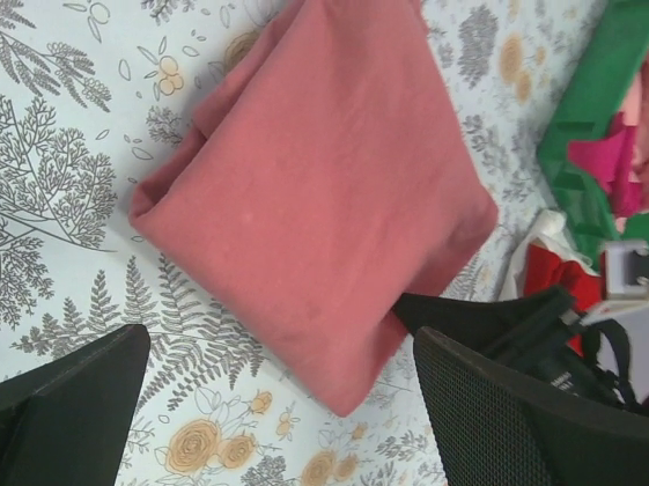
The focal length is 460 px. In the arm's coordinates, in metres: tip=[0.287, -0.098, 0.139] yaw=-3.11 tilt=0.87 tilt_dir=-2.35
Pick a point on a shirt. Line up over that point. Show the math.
Shirt: pixel (324, 198)
Spot straight below the gripper: (127, 260)
Gap right in the picture ~ 0.106 m
Gap up in the picture ~ 0.027 m
Picture right, in the arm's axes = (cos(yaw), sin(yaw)) = (cos(-3.11), sin(-3.11)) = (-1.000, -0.032)
Picture up, in the arm's axes = (-sin(yaw), cos(yaw)) = (0.032, -1.000)
Move = gap right * picture right + gap up * picture up = 0.106 * (-1.000, -0.032) + 0.027 * (0.032, -1.000) = (-0.105, -0.030) m
Goal = tip + move = (0.287, -0.098) + (-0.105, -0.030) = (0.182, -0.128) m
Length of the move = sqrt((-0.105)**2 + (-0.030)**2) = 0.109 m
Lined up to begin with (within 0.02 m)? 0.109 >= 0.02, so no
